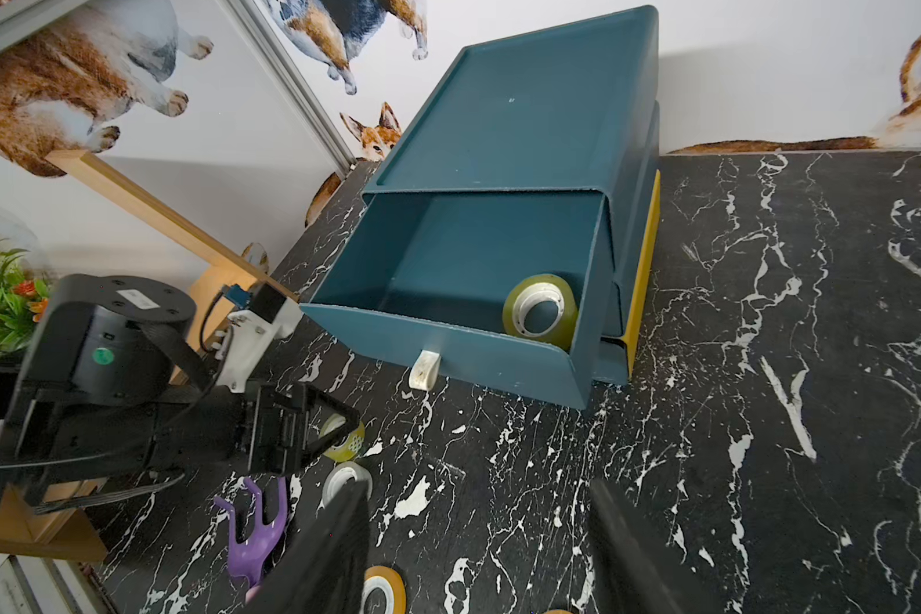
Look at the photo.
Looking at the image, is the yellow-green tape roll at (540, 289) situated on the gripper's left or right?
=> Right.
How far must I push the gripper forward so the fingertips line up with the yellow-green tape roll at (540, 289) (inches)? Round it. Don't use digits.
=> Six inches.
